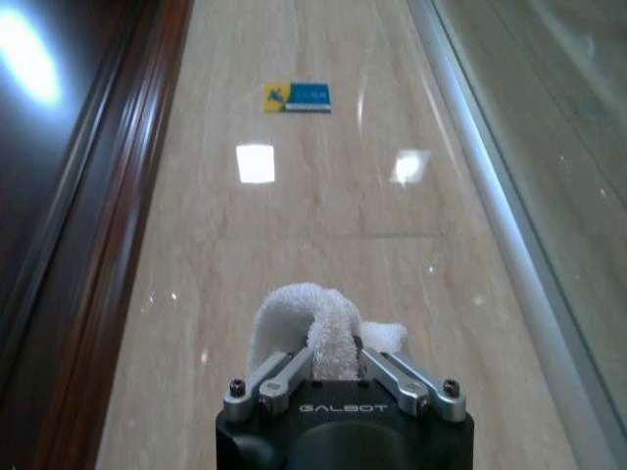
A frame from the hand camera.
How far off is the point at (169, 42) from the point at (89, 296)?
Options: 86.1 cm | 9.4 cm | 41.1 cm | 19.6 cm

41.1 cm

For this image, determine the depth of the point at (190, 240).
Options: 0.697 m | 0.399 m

0.399 m

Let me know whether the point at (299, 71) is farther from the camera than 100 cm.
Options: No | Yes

No

